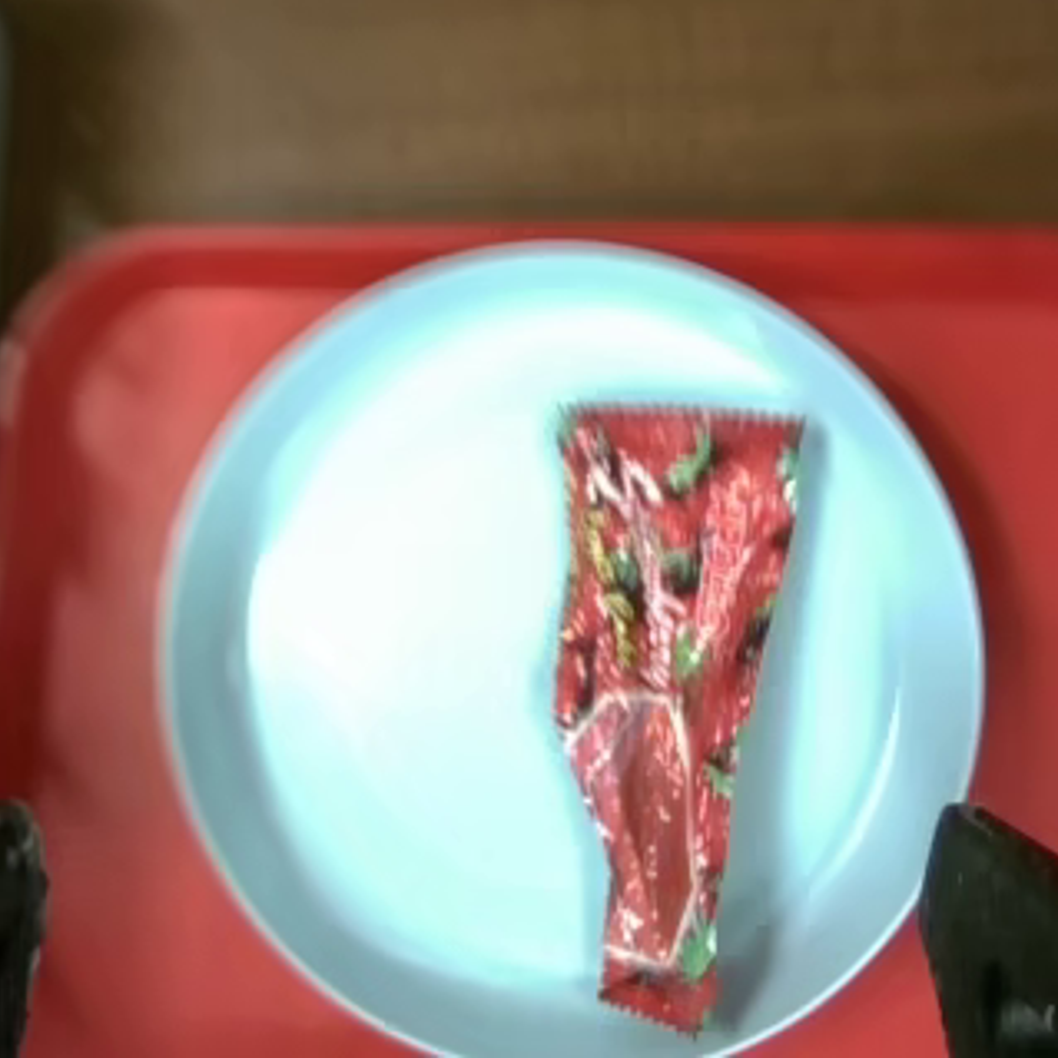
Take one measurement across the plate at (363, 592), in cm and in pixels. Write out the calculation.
Physical size ≈ 18.5 cm
Opposite edges: (160, 650), (980, 650)
Size in pixels = 980 - 160 = 820 px
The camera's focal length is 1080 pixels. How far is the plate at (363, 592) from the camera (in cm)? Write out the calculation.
Depth = focal length × physical size / size in pixels = 1080 × 18.5 / 820 = 24.4 cm
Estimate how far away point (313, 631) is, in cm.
26.9
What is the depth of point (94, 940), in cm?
27.9
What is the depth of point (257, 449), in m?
0.262
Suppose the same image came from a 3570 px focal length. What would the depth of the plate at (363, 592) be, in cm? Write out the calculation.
Depth = focal length × physical size / size in pixels = 3570 × 18.5 / 820 = 80.5 cm
